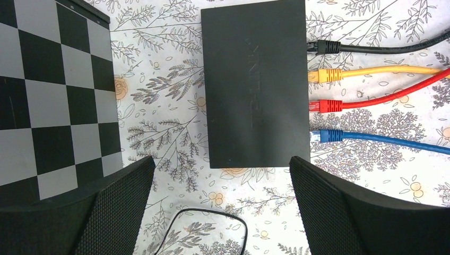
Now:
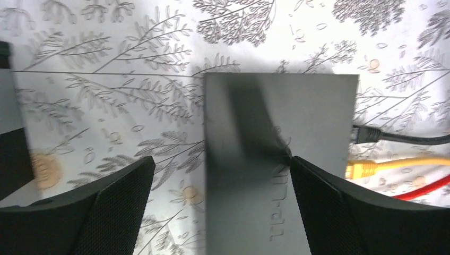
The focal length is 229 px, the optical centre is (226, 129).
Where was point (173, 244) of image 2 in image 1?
[191, 143]
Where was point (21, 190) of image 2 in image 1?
[107, 92]
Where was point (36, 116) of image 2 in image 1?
[118, 55]
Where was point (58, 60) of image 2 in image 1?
[130, 22]
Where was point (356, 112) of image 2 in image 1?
[322, 35]
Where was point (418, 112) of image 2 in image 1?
[381, 31]
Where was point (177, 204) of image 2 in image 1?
[193, 111]
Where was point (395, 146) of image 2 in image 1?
[365, 61]
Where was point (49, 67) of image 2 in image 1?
[125, 27]
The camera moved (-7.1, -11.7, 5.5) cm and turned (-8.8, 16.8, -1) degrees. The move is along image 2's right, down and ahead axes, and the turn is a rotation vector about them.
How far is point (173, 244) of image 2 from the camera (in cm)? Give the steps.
In image 1: (191, 143)
Lens distortion: small
Corrected for the turn = (191, 143) rotated by (8.8, -16.8, 1) degrees = (117, 106)
Disparity in y = 106 − 244 = -138 px
Pixels from centre = 106 − 129 = -23 px
Depth = (focal length × move down − pixels from centre × move ahead) ÷ disparity = (229 × (-11.7) − (-23) × 5.5) ÷ (-138) = (-2679.3 − (-126.5)) ÷ (-138) = -2552.8 ÷ (-138) = 18.5 cm
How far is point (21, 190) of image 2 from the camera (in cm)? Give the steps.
In image 1: (107, 92)
Lens distortion: small
Corrected for the turn = (107, 92) rotated by (8.8, -16.8, 1) degrees = (-5, 37)
Disparity in y = 37 − 190 = -153 px
Pixels from centre = 37 − 129 = -92 px
Depth = (focal length × move down − pixels from centre × move ahead) ÷ disparity = (229 × (-11.7) − (-92) × 5.5) ÷ (-153) = (-2679.3 − (-506)) ÷ (-153) = -2173.3 ÷ (-153) = 14.2 cm
